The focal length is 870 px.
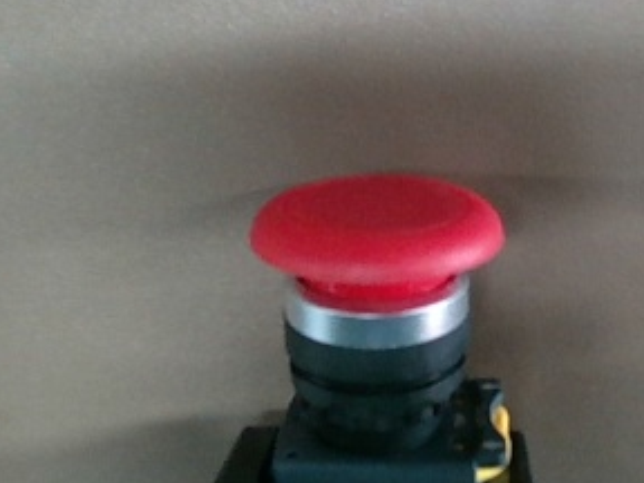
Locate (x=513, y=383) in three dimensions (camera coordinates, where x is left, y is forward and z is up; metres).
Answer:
(-0.036, 0.160, -0.026)

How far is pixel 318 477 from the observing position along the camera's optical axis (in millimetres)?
138

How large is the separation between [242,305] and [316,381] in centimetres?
3.0

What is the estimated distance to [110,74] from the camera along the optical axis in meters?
0.155

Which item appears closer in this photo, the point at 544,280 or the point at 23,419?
the point at 544,280

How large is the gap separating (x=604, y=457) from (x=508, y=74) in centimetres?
7.5

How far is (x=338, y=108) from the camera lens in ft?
0.492

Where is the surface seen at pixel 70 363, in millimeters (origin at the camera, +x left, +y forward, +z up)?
(46, 173, -22)

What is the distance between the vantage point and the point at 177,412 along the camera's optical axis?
172 millimetres

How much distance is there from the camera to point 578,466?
0.535ft

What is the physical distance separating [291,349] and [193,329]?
0.031 meters

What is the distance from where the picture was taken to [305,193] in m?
0.147

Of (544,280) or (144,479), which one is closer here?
(544,280)

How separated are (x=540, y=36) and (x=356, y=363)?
0.062 metres

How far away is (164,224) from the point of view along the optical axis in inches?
6.35

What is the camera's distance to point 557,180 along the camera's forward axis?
0.147 m

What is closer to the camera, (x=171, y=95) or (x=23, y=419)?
(x=171, y=95)

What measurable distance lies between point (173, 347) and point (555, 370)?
0.233 feet

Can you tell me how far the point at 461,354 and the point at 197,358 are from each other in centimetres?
5.3

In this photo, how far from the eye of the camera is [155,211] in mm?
161

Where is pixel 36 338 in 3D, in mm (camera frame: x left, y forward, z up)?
(52, 172, -18)
